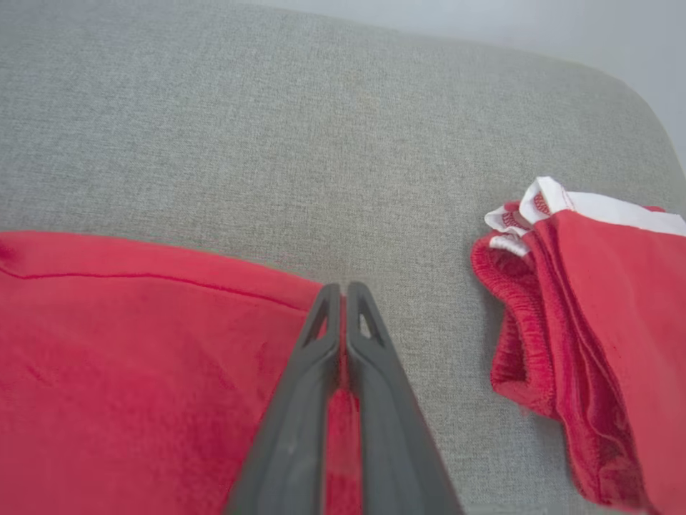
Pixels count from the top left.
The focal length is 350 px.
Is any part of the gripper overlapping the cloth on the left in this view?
Yes, it is.
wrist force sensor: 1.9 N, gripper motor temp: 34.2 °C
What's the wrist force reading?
1.9 N
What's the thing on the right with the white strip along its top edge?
It's a folded piece of red fabric, likely a garment.
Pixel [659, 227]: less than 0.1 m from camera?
No
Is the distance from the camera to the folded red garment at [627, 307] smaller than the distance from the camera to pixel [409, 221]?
Yes
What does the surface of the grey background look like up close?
It has a fine, speckled, woven-looking texture.
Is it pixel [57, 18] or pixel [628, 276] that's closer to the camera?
Pixel [628, 276]
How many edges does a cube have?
12 edges
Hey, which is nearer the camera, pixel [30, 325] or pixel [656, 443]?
Pixel [656, 443]
